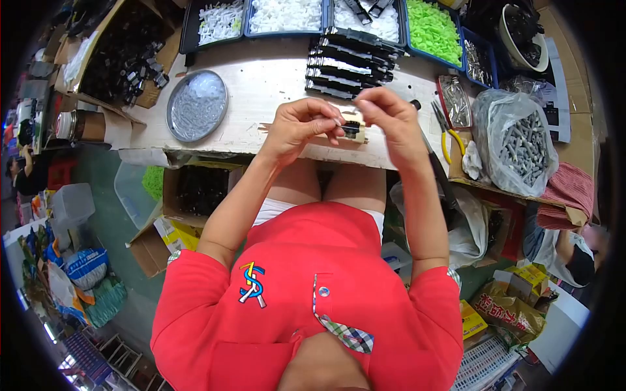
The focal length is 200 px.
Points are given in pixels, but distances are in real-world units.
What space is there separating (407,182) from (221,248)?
0.973 ft

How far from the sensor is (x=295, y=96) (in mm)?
331

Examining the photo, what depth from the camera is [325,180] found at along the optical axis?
0.552 metres

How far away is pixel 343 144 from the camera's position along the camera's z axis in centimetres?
34.0

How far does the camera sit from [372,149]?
34.1 centimetres

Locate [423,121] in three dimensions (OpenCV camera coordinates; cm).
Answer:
(23.1, -13.4, 33.1)

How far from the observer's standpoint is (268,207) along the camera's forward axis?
17.94 inches

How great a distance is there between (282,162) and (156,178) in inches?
42.60

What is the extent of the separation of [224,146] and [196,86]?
0.139 metres

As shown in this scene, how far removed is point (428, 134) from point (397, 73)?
13.5 centimetres

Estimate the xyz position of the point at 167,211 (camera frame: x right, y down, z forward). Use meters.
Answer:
(-0.551, 0.090, 0.655)

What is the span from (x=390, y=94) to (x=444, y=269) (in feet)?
0.838

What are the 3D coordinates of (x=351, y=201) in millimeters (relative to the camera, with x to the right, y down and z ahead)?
(108, 30, 475)

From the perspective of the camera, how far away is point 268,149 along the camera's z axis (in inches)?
10.01

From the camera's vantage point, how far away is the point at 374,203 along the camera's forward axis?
46.7cm

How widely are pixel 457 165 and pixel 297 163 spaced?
36.9 cm

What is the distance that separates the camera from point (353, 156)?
1.129ft

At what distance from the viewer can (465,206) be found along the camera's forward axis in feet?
1.441
